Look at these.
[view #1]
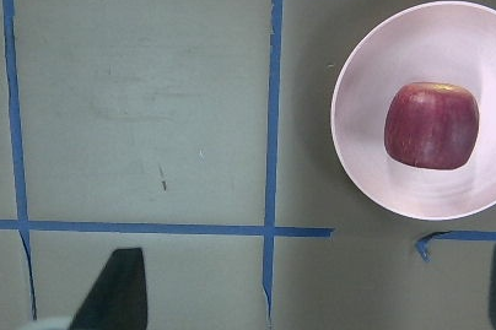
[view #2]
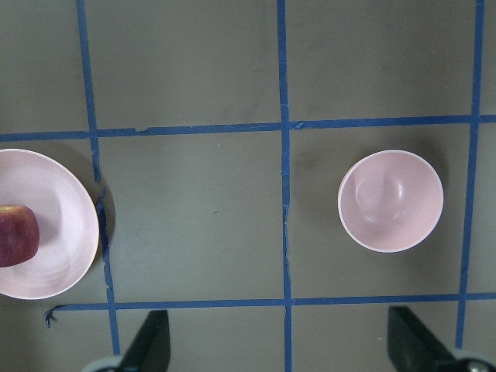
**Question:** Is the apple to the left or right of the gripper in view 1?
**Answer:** Right

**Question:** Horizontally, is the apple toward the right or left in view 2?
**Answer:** Left

